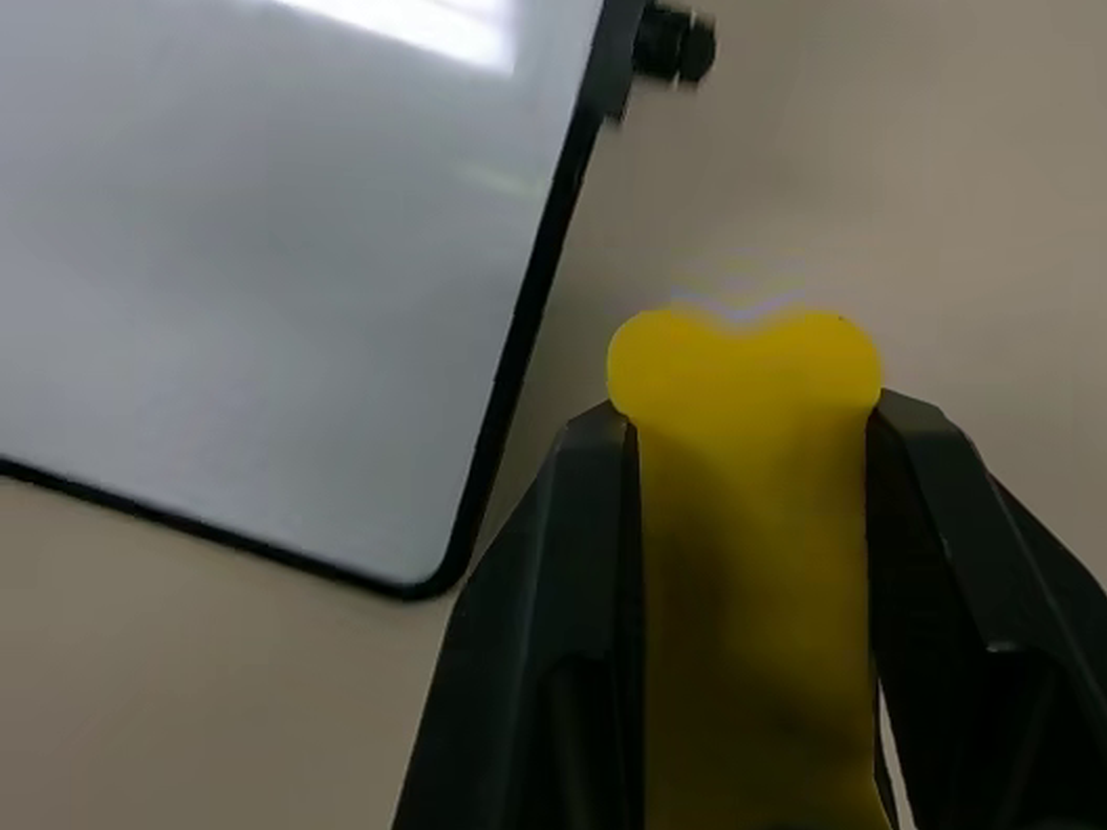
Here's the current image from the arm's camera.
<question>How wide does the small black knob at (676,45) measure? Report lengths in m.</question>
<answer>About 0.016 metres.</answer>
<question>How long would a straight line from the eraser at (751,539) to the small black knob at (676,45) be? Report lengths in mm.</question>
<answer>About 102 millimetres.</answer>
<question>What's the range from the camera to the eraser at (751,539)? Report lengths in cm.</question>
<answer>About 8.8 centimetres.</answer>
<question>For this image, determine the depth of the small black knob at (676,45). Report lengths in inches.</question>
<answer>About 6.1 inches.</answer>
